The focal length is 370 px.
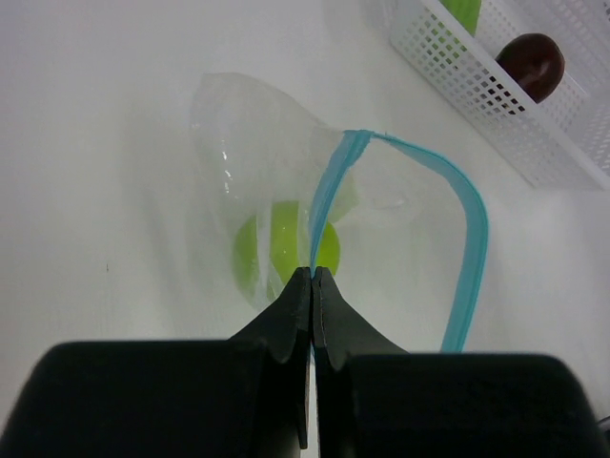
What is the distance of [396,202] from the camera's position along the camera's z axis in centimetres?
40.4

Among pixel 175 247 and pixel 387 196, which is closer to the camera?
pixel 175 247

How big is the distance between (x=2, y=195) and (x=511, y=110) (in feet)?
1.551

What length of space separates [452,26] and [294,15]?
0.563ft

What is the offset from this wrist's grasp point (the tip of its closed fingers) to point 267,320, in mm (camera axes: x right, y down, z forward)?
(-11, 3, -57)

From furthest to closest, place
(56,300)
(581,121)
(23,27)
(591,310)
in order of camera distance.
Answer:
(581,121) → (591,310) → (23,27) → (56,300)

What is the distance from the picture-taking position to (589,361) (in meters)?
0.448

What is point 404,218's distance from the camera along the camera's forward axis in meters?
0.405

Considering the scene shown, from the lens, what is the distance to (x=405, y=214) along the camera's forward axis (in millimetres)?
406

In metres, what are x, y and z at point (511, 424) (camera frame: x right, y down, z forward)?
(0.016, 0.016, 0.030)

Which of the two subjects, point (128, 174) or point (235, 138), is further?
point (235, 138)

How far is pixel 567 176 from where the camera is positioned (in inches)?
15.83

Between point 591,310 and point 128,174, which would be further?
point 591,310

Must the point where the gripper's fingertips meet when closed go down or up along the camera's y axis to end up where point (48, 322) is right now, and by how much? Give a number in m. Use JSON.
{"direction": "down", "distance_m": 0.054}

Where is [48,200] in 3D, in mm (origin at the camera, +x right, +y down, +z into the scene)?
(-217, -24, 306)

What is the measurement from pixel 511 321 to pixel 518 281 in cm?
4.7

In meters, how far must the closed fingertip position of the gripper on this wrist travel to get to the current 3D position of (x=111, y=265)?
0.234

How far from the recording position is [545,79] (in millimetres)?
411

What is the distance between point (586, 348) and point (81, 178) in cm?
58.3

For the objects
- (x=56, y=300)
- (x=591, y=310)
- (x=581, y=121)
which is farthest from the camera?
(x=581, y=121)

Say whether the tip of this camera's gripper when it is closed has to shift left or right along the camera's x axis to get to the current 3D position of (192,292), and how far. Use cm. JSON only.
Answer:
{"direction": "left", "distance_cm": 10.5}

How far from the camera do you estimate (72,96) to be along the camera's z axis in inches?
12.84

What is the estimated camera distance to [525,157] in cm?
42.9

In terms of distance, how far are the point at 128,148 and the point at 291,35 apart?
212 millimetres

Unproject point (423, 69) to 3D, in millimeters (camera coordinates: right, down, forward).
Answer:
(133, -187, 432)

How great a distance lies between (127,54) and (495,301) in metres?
0.461

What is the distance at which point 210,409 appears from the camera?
0.031 metres
